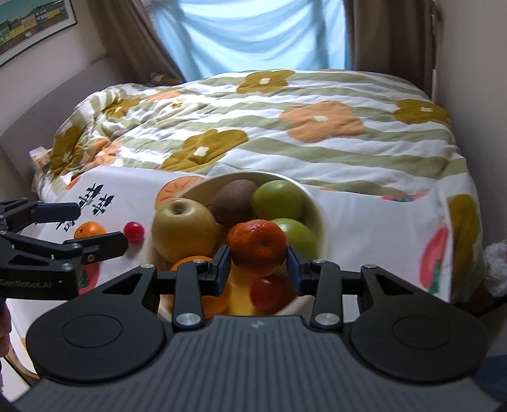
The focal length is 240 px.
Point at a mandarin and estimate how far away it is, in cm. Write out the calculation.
Location: (258, 246)
Edge pixels: (251, 220), (267, 275)
Size in pixels = √((267 − 251)² + (275 − 220)²) = 57 px
True size ≈ 3.4 cm
Distance from the camera = focal length × true size ÷ size in pixels = 240 × 3.4 ÷ 57 = 14.3 cm
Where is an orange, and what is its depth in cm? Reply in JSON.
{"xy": [89, 230], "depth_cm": 27.4}
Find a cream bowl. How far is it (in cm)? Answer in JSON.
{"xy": [313, 203], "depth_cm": 24.3}
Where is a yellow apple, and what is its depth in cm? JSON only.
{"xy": [183, 228], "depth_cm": 22.0}
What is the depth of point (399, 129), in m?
0.644
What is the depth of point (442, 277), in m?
0.150
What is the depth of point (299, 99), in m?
0.880
